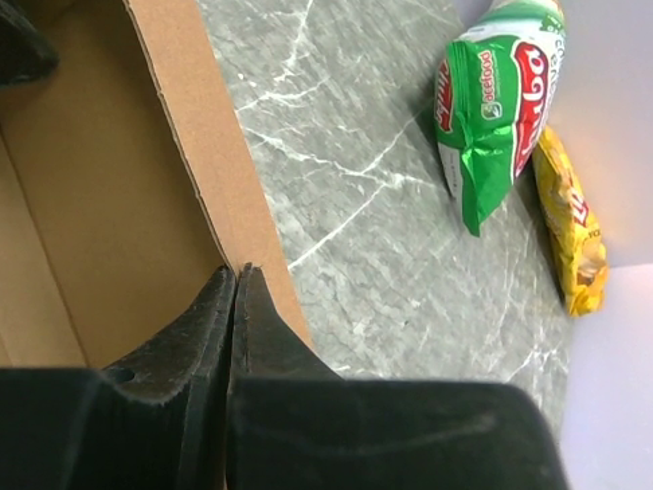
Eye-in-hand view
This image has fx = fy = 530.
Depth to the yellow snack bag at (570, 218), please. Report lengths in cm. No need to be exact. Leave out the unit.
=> 58
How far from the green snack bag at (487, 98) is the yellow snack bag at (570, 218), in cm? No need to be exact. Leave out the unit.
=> 25
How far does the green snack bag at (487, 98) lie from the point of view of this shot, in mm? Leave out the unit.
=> 421
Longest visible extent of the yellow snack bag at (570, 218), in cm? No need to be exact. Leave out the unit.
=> 23
